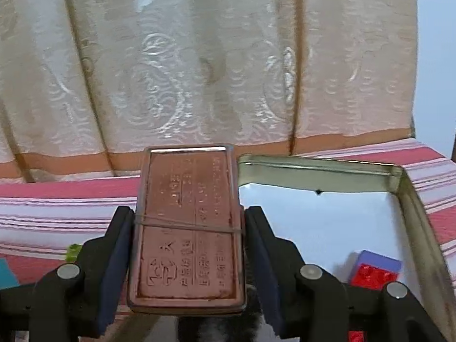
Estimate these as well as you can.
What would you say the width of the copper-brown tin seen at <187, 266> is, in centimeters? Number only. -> 4.0
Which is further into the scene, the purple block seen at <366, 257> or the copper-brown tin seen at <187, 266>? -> purple block
